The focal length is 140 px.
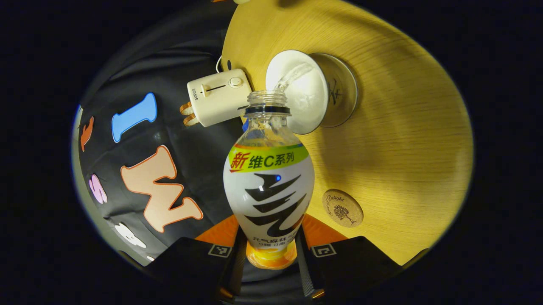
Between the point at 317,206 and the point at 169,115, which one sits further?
the point at 169,115

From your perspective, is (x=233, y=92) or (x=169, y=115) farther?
(x=169, y=115)

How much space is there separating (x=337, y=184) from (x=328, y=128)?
0.120 m

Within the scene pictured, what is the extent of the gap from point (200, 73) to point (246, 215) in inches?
30.75

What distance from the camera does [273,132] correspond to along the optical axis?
3.16 inches

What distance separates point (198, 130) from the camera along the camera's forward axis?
1.774 ft

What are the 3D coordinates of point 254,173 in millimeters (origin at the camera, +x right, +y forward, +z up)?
(-9, 65, -10)

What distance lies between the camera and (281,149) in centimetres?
7.2

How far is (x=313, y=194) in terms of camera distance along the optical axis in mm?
334

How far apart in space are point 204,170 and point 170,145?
207 mm

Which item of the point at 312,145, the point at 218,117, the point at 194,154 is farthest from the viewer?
the point at 194,154

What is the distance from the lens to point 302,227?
0.097m

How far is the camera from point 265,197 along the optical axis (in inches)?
2.54

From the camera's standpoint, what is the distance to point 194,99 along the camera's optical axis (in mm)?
309

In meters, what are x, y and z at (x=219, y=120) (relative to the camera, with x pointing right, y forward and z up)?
(-0.194, 0.458, 0.147)

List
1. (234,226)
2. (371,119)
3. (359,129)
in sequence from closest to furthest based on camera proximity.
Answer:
(234,226) → (371,119) → (359,129)

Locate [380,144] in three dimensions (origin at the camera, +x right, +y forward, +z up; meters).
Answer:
(0.133, 0.129, 0.015)

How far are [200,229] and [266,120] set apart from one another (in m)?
0.721

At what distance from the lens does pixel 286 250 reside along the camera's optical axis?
95mm

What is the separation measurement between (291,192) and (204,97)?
0.386 meters

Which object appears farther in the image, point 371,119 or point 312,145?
point 312,145

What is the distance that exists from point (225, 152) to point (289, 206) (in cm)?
58.4

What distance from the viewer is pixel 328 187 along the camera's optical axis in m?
0.261
